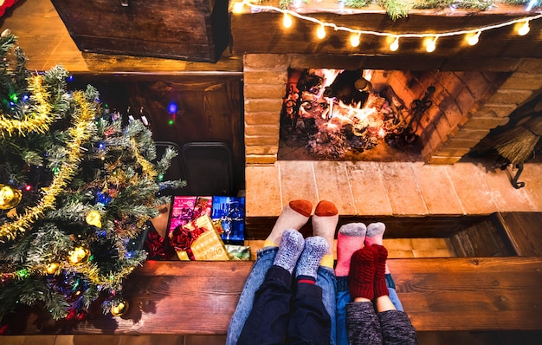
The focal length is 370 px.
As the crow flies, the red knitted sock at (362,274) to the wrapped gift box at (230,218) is 63 cm.
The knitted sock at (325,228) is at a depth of 136 cm.
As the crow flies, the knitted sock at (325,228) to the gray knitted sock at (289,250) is 20 cm.
